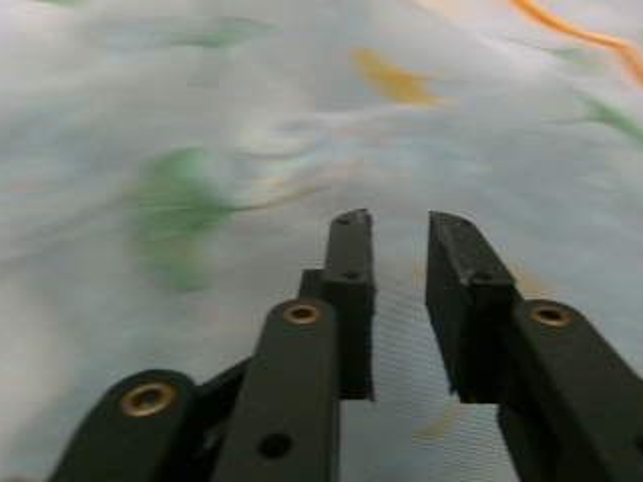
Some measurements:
Is the point at [43, 362] or is the point at [324, 286] the farther one from the camera?
=> point at [43, 362]
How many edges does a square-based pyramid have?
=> Eight edges
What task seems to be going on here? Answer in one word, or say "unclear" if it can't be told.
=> Unclear
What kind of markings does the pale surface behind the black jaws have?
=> Colourful leaf-like print
farther from camera: the spot at pixel [234, 151] than the point at [549, 364]? (yes/no)
=> yes
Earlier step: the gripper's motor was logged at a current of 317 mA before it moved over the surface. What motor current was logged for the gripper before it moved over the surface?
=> The logged motor current was 317 mA.
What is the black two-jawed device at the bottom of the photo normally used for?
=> Gripping and holding objects
